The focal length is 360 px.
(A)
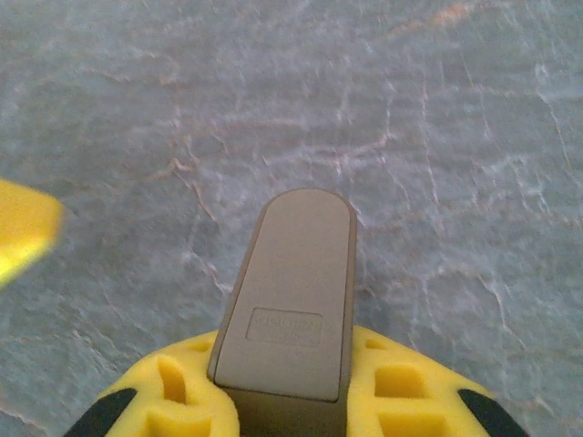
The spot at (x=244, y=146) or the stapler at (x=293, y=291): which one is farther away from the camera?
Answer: the spot at (x=244, y=146)
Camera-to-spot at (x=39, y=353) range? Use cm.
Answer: 16.0 cm, roughly.
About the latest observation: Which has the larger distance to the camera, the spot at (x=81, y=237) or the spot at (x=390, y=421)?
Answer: Farther: the spot at (x=81, y=237)
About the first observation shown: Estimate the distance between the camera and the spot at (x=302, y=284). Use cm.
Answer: Roughly 7.9 cm.
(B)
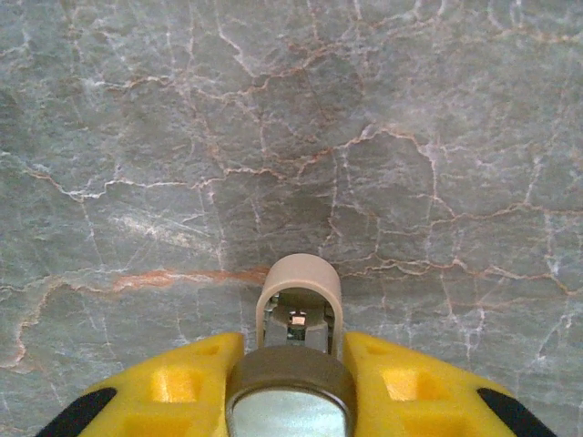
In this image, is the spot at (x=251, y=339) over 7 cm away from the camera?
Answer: Yes.
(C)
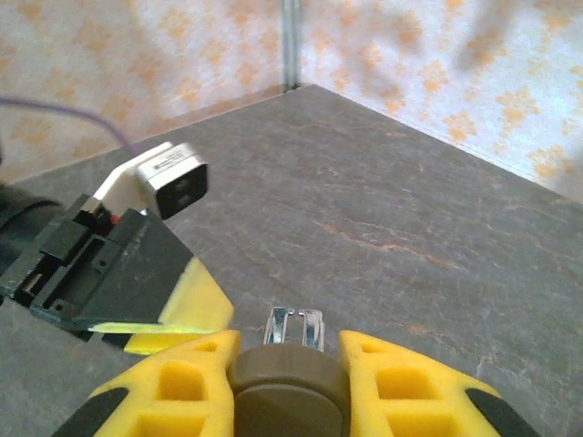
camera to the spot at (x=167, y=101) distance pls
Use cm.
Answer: It's about 71.4 cm away.
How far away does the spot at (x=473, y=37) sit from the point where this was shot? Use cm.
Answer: I'd say 52.0 cm.
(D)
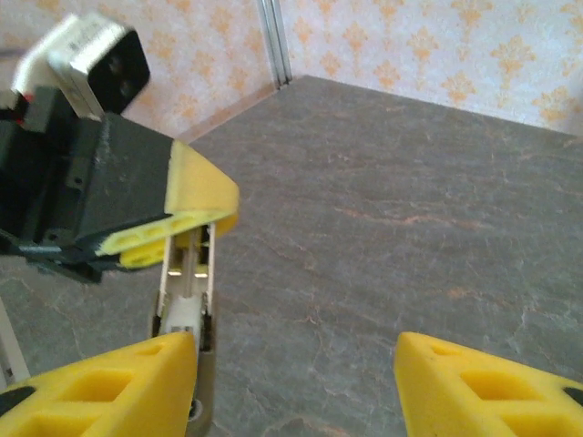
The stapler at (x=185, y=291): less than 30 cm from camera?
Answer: Yes.
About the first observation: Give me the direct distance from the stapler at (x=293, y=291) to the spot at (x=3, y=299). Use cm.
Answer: Around 18.5 cm, point to point.
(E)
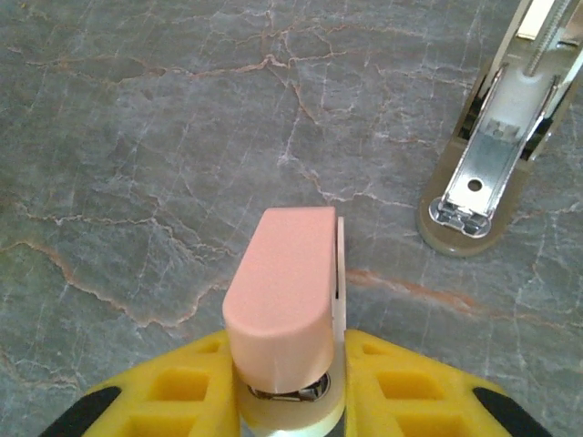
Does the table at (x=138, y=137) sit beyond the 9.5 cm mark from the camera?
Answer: Yes.
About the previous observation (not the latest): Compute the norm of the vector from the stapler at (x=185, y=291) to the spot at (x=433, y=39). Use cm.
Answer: Estimated: 59.9 cm.
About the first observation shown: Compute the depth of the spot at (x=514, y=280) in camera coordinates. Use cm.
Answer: Close to 11.1 cm.
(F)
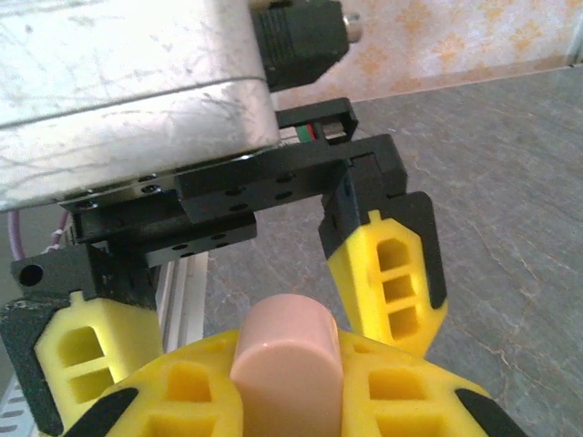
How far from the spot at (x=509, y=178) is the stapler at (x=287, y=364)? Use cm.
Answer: roughly 44.3 cm
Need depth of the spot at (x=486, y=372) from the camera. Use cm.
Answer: 26.8 cm or so.
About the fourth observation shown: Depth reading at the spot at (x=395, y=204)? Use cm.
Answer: Roughly 46.9 cm from the viewpoint.
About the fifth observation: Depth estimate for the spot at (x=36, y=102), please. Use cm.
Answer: Somewhere near 19.3 cm.
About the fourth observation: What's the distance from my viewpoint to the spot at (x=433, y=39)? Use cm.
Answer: Maybe 57.9 cm.
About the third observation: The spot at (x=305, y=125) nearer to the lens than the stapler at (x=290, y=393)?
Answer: No.
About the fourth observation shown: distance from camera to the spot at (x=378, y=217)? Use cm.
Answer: Depth: 45.8 cm.
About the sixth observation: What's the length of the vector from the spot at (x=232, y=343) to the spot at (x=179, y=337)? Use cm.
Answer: Just about 26.8 cm.
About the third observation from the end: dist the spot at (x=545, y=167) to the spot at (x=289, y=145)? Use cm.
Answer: Roughly 38.0 cm.
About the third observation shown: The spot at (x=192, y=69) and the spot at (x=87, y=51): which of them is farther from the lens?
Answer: It's the spot at (x=192, y=69).
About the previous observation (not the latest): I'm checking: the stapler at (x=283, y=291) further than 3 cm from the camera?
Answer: Yes.
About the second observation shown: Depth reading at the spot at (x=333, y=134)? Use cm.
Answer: About 8.8 cm.
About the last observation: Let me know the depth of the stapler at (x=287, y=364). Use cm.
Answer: 6.4 cm from the camera.
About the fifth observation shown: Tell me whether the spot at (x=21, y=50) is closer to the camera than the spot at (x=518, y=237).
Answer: No.
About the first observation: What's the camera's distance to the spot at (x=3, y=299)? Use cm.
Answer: Its depth is about 18.2 cm.
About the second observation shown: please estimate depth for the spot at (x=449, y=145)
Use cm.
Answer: It's roughly 8.7 cm from the lens.
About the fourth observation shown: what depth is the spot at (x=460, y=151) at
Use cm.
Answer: The camera is 52.8 cm from the spot at (x=460, y=151).
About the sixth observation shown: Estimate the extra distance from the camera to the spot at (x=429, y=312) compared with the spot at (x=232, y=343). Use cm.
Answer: The gap is 3.4 cm.
